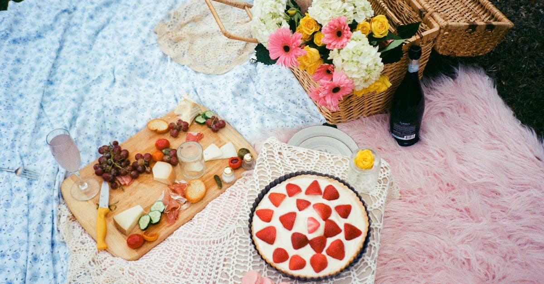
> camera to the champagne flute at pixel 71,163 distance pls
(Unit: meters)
The champagne flute at pixel 71,163 sits about 1.088 meters away.
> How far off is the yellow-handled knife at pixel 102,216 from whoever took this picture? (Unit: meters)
1.090 meters from the camera.
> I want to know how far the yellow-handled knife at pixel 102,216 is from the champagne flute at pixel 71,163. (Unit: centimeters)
Somewhere around 15.3 centimeters.
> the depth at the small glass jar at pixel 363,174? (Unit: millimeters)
Estimated at 916 millimeters.
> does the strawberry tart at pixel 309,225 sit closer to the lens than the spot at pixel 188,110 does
yes
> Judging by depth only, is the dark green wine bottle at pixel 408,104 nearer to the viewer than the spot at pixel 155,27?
yes
